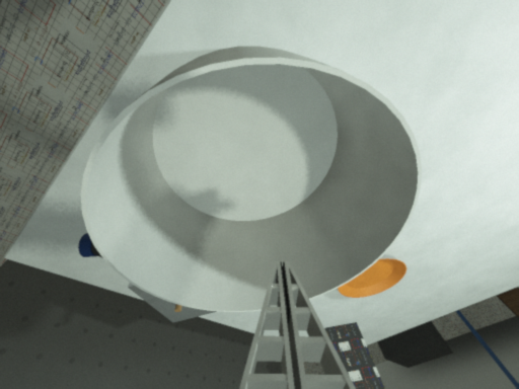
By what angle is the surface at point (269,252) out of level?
88°.
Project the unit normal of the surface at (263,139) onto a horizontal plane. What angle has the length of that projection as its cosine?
90°.
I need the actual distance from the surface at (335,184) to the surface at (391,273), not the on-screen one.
0.315 m.
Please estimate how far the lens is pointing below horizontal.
52°.
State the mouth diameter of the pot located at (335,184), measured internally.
0.215 m.
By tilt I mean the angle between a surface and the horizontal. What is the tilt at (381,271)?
0°.
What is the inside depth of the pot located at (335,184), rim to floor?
0.123 m.
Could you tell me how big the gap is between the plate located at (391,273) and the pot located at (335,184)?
0.193 m.
